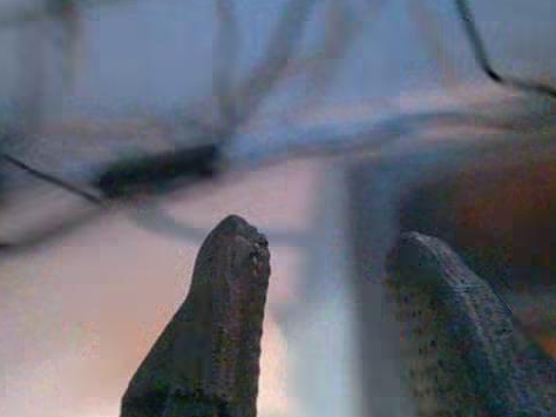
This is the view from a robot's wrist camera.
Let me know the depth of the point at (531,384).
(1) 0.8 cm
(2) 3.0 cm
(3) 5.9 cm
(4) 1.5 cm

(3) 5.9 cm

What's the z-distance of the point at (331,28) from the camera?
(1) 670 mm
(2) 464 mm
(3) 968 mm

(2) 464 mm

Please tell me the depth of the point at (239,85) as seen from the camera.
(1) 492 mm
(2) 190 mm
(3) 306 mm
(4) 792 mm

(1) 492 mm

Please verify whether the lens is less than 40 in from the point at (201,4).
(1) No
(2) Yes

(2) Yes

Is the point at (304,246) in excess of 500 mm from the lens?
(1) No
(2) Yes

(1) No

